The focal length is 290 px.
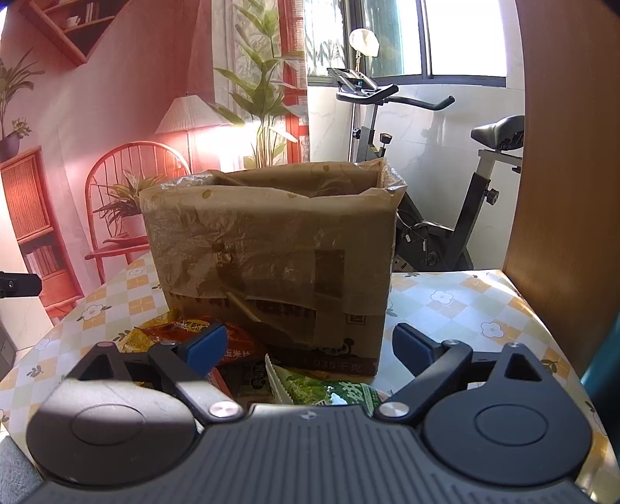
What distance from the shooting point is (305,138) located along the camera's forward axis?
3.755 ft

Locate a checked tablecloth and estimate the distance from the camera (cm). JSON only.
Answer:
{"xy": [465, 310], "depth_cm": 43.0}

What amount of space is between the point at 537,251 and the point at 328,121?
4.433ft

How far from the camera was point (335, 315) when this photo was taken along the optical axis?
0.987 ft

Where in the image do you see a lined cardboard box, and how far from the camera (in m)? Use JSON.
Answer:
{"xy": [271, 252], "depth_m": 0.285}

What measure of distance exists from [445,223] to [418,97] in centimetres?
64.1

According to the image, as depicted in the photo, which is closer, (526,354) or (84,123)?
(526,354)

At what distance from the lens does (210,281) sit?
0.323 metres

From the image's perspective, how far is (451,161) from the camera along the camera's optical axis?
1160 millimetres

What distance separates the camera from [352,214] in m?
0.247

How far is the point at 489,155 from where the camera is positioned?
75.9 cm

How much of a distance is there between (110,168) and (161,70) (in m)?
0.376

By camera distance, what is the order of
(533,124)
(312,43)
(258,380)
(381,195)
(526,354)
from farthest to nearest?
(312,43) > (533,124) > (258,380) > (381,195) > (526,354)

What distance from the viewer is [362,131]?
4.036 ft

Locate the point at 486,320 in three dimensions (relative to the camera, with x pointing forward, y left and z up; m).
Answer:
(0.399, -0.291, -0.106)

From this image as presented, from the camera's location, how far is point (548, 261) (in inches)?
16.97

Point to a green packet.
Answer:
(329, 392)

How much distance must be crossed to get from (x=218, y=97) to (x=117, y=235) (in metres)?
0.612

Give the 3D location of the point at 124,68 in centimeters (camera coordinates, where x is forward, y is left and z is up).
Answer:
(66.0, 60.7, 61.8)

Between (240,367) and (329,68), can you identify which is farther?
(329,68)
